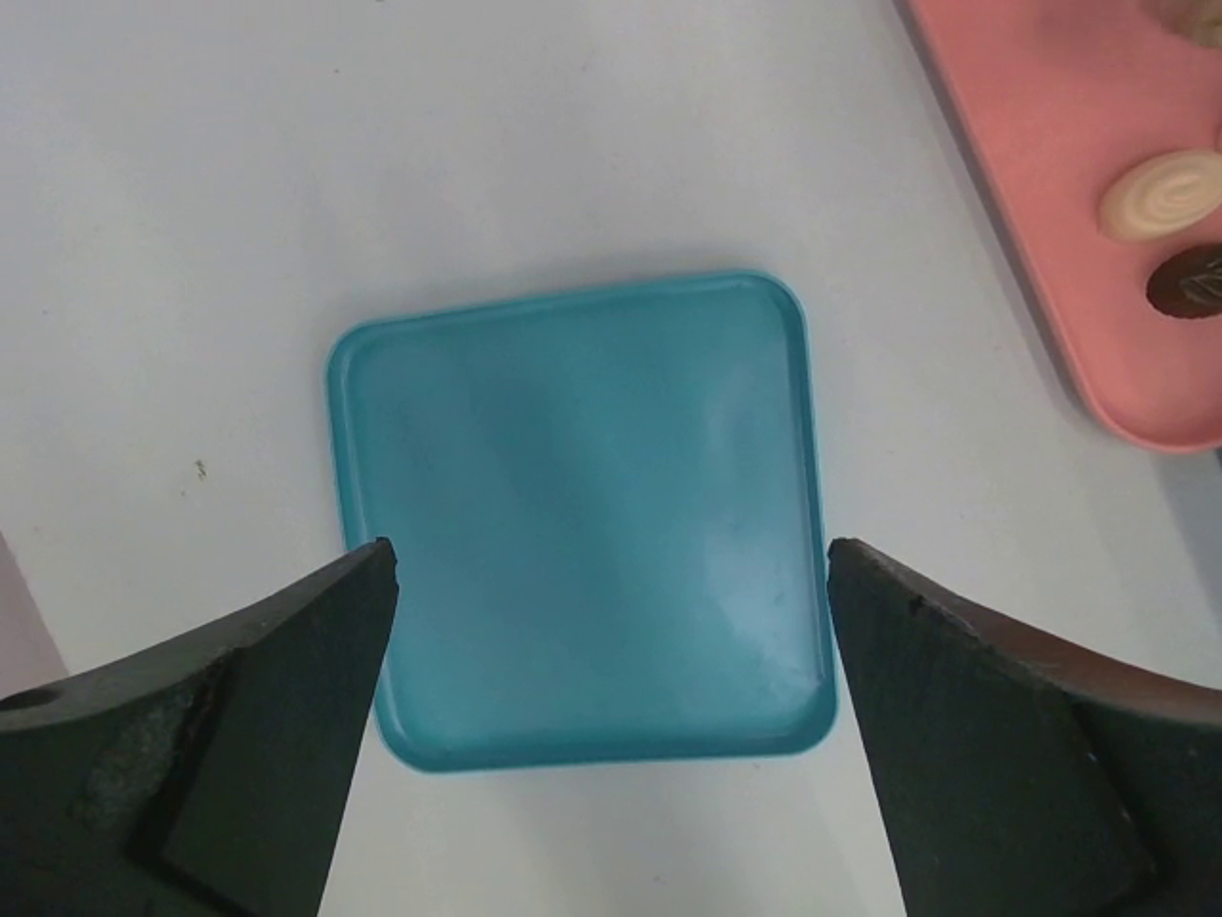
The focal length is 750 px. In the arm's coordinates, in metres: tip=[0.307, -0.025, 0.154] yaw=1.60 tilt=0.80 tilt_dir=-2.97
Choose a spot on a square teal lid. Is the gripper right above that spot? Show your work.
Square teal lid: pixel (583, 467)
Spot straight below the gripper: (667, 474)
Error right in the picture ≈ -0.033 m
Error up in the picture ≈ 0.003 m
Picture right, in the arm's axes = (cos(yaw), sin(yaw)) = (cos(1.60), sin(1.60)) = (-0.029, 1.000)
Picture up, in the arm's axes = (-sin(yaw), cos(yaw)) = (-1.000, -0.029)
Move = error right × picture right + error up × picture up = -0.033 × (-0.029, 1.000) + 0.003 × (-1.000, -0.029) = (-0.002, -0.033) m
Goal = tip + move = (0.307, -0.025) + (-0.002, -0.033) = (0.305, -0.058) m
Length of the move = √((-0.002)² + (-0.033)²) = 0.033 m
Lined up (within 0.02 m)? 0.033 ≥ 0.02, so no
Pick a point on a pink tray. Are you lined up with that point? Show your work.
Pink tray: pixel (1072, 90)
Spot straight below the gripper: (667, 474)
Error right in the picture ≈ 0.141 m
Error up in the picture ≈ 0.136 m
Picture right, in the arm's axes = (cos(yaw), sin(yaw)) = (cos(1.60), sin(1.60)) = (-0.029, 1.000)
Picture up, in the arm's axes = (-sin(yaw), cos(yaw)) = (-1.000, -0.029)
Move = error right × picture right + error up × picture up = 0.141 × (-0.029, 1.000) + 0.136 × (-1.000, -0.029) = (-0.140, 0.137) m
Goal = tip + move = (0.307, -0.025) + (-0.140, 0.137) = (0.167, 0.112) m
Length of the move = √((-0.140)² + 0.137²) = 0.196 m
Lined up (within 0.02 m)? 0.196 ≥ 0.02, so no
